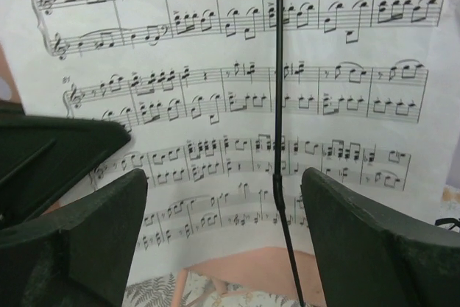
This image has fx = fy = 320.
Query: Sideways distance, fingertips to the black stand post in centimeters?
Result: My estimate is 2.8 cm right.
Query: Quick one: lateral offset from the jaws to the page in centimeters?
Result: My estimate is 4.4 cm left.
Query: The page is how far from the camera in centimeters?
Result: 15.8 cm, roughly.
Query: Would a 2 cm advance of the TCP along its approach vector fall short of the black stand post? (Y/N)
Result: Y.
